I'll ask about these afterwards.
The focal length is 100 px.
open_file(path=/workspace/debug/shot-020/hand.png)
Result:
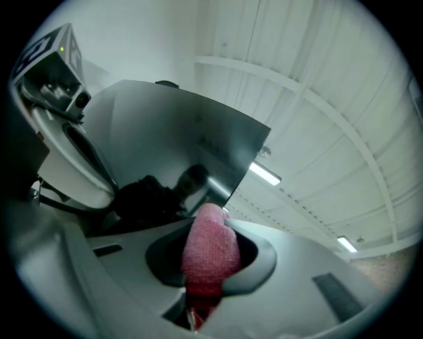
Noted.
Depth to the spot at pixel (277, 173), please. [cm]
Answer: 171.0
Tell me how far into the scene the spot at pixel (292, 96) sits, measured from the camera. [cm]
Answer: 83.0
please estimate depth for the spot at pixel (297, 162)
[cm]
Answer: 130.6
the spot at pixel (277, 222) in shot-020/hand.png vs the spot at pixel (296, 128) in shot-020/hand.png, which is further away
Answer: spot at pixel (277, 222) in shot-020/hand.png
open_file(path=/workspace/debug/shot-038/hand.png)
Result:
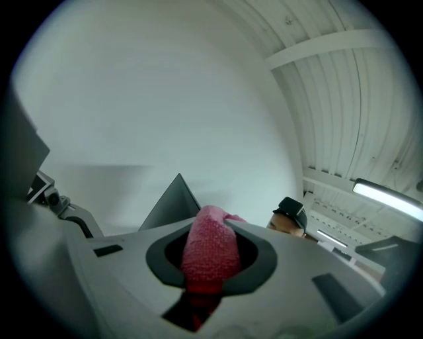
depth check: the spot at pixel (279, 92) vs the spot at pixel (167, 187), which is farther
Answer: spot at pixel (279, 92)
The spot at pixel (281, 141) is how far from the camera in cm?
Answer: 83.6
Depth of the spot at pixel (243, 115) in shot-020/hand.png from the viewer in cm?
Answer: 27.9
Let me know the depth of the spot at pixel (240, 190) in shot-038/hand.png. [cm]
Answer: 73.4
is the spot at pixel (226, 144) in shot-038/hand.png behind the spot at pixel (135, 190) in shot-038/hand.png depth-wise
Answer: Yes
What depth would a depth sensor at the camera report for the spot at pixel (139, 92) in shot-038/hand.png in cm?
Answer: 31.6
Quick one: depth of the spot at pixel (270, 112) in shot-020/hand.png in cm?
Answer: 114.7
